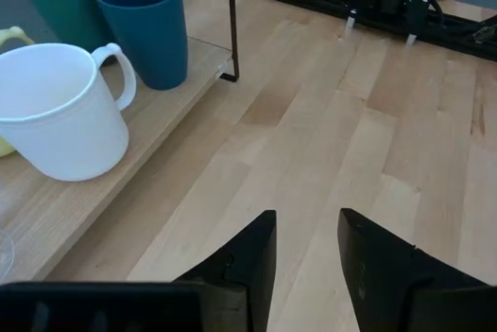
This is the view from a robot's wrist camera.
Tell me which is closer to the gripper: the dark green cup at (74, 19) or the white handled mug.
white handled mug
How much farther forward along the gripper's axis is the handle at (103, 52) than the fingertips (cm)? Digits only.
18.1
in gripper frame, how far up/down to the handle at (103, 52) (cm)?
up by 6.5
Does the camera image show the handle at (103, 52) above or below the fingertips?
above
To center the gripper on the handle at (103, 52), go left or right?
left
